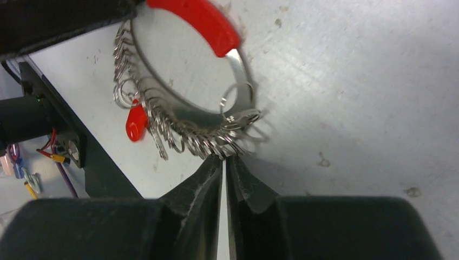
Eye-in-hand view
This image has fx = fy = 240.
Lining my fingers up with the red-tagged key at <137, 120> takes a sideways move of 3.0 in left.
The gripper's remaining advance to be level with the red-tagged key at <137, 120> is 2.2 in.
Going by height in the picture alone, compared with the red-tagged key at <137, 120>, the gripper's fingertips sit lower.
